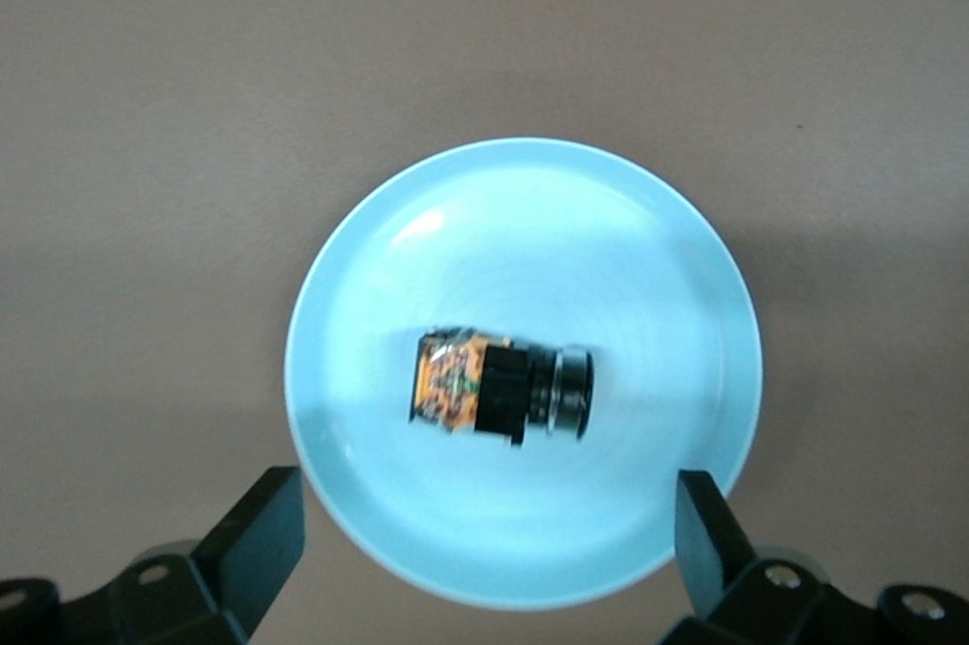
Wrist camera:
For alignment with the plate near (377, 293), how much vertical motion in the tool frame does the gripper need, in centimeters? Tell me briefly.

4.3 cm up in the wrist view.

In the direction the fingers point, how far is the plate ahead of the jaws, in centimeters? Tell me briefly.

9.4 cm forward.

How far should you strafe to line up with the plate, in centimeters? Tell me briefly.

5.0 cm left, more or less.

